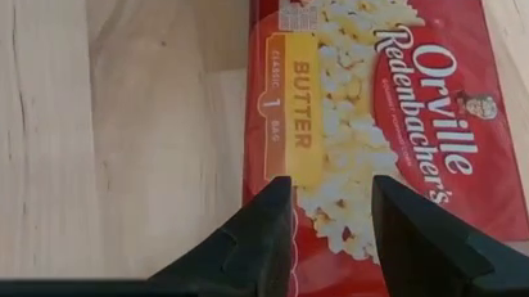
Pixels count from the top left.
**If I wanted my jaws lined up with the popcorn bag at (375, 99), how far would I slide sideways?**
0.7 inches right

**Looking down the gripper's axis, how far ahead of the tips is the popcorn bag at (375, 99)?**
around 1.9 inches

